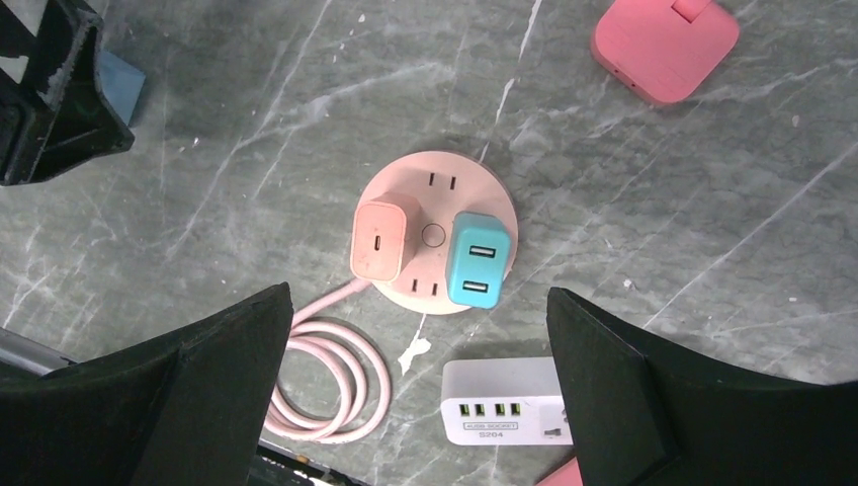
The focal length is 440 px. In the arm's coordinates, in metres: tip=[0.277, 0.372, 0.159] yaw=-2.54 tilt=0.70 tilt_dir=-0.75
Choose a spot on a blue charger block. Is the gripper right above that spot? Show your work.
Blue charger block: at (481, 243)
Spot straight below the gripper: (451, 254)
Error right in the image ≈ 0.014 m
Error up in the image ≈ 0.006 m
Image right, in the arm's axes = (cos(yaw), sin(yaw)) = (cos(-2.54), sin(-2.54)) = (-0.824, -0.566)
Image up, in the arm's axes = (-sin(yaw), cos(yaw)) = (0.566, -0.824)
Move = error right · image right + error up · image up = 0.014 · (-0.824, -0.566) + 0.006 · (0.566, -0.824) = (-0.008, -0.013) m
Target = tip + move = (0.277, 0.372) + (-0.008, -0.013) = (0.269, 0.359) m
Length of the move = √((-0.008)² + (-0.013)²) = 0.015 m
Lined up (within 0.02 m)? 0.015 < 0.02, so yes
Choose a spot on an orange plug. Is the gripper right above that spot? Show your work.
Orange plug: at (385, 230)
Spot straight below the gripper: (451, 254)
Error right in the image ≈ -0.036 m
Error up in the image ≈ 0.010 m
Image right, in the arm's axes = (cos(yaw), sin(yaw)) = (cos(-2.54), sin(-2.54)) = (-0.824, -0.566)
Image up, in the arm's axes = (-sin(yaw), cos(yaw)) = (0.566, -0.824)
Move = error right · image right + error up · image up = -0.036 · (-0.824, -0.566) + 0.010 · (0.566, -0.824) = (0.035, 0.012) m
Target = tip + move = (0.277, 0.372) + (0.035, 0.012) = (0.312, 0.384) m
Length of the move = √(0.035² + 0.012²) = 0.037 m
Lined up (within 0.02 m)? 0.037 ≥ 0.02, so no
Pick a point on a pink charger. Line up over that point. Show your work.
Pink charger: at (663, 41)
Spot straight below the gripper: (451, 254)
Error right in the image ≈ 0.106 m
Error up in the image ≈ 0.108 m
Image right, in the arm's axes = (cos(yaw), sin(yaw)) = (cos(-2.54), sin(-2.54)) = (-0.824, -0.566)
Image up, in the arm's axes = (-sin(yaw), cos(yaw)) = (0.566, -0.824)
Move = error right · image right + error up · image up = 0.106 · (-0.824, -0.566) + 0.108 · (0.566, -0.824) = (-0.026, -0.149) m
Target = tip + move = (0.277, 0.372) + (-0.026, -0.149) = (0.251, 0.223) m
Length of the move = √((-0.026)² + (-0.149)²) = 0.151 m
Lined up to begin with (within 0.02 m)? 0.151 ≥ 0.02, so no
